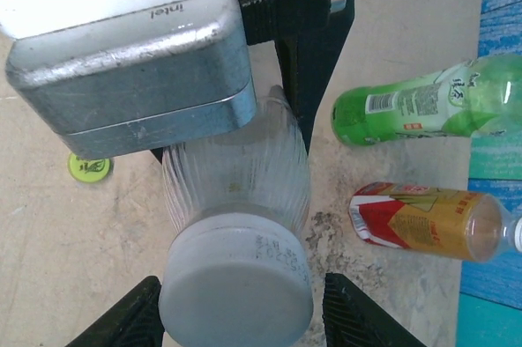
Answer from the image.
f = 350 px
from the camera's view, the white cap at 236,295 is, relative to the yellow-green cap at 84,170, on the right.
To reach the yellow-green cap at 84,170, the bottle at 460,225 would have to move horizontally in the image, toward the left.
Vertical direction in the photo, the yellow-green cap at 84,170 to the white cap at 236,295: down.
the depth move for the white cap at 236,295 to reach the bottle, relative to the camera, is farther
